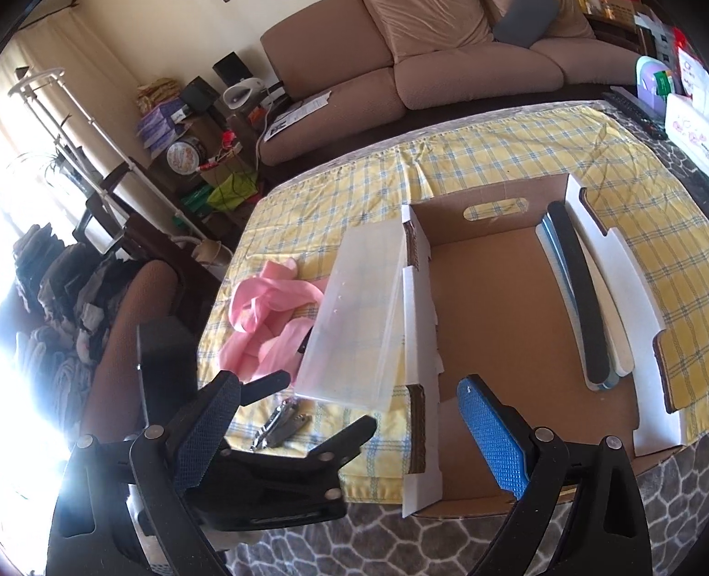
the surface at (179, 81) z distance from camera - 48 inches
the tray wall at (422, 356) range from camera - 7 inches
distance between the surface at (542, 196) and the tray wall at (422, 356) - 8 inches
